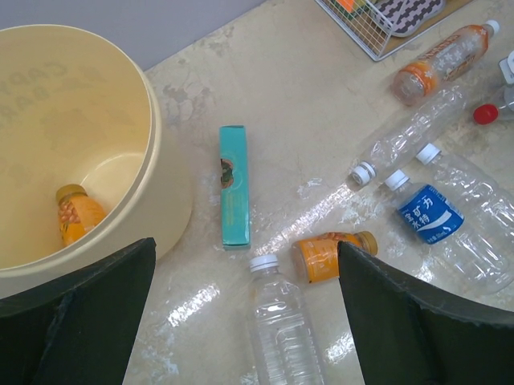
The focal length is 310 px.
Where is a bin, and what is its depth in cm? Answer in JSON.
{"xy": [161, 184], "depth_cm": 30.7}
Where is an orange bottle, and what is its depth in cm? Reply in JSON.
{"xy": [76, 217], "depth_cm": 41.5}
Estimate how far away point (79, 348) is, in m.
0.086
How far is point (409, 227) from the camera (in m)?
0.494
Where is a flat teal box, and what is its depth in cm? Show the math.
Pixel: (234, 184)
Edge pixels: (233, 125), (236, 246)
Apparent size = √((236 - 233)² + (246 - 125)²) = 121 px
Actual size ≈ 18.8 cm
Depth = focal length · actual size / apparent size = 310 · 18.8 / 121 = 48.2 cm
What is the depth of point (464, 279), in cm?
47.0
